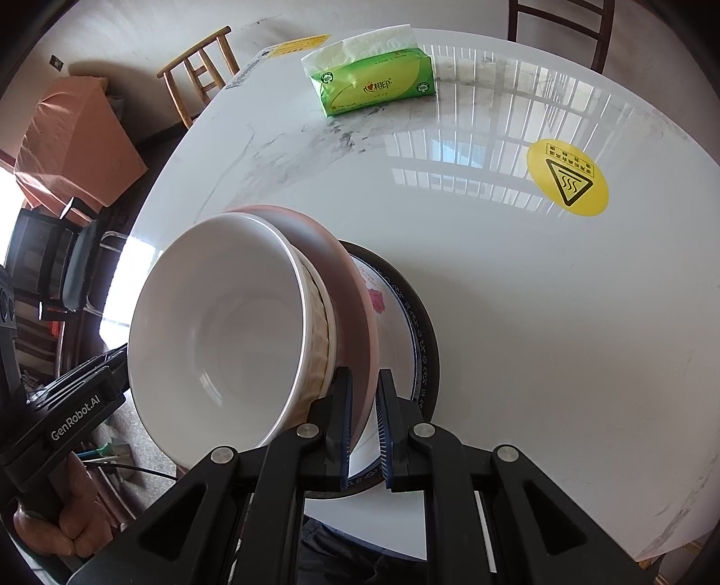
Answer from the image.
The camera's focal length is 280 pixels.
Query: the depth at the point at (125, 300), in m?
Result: about 0.319 m
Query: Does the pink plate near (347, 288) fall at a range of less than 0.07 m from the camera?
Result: nope
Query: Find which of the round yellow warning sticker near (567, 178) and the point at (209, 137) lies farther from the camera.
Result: the point at (209, 137)
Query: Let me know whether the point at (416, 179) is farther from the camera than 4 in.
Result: yep
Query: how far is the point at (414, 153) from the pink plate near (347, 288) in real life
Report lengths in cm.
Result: about 19.5 cm
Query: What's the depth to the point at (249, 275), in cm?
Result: about 13.7 cm
